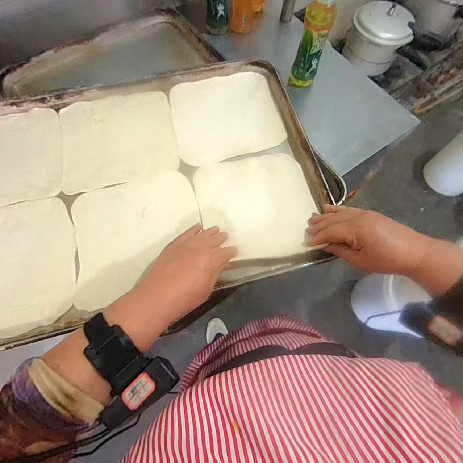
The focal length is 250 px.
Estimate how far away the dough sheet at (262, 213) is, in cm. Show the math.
Opposite edges: (199, 208), (317, 208)
Real size ≈ 18.5 cm
Apparent size = 317 - 199 = 118 px
Depth = focal length * real size / apparent size = 250 * 18.5 / 118 = 39.2 cm
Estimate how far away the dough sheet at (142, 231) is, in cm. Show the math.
Opposite edges: (101, 189), (101, 309)
Real size ≈ 18.0 cm
Apparent size = 309 - 189 = 120 px
Depth = focal length * real size / apparent size = 250 * 18.0 / 120 = 37.5 cm
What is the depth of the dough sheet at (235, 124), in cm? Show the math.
Opposite edges: (174, 129), (275, 105)
Real size ≈ 18.8 cm
Apparent size = sqrt((275 - 174)^2 + (129 - 105)^2) = 104 px
Depth = focal length * real size / apparent size = 250 * 18.8 / 104 = 45.2 cm
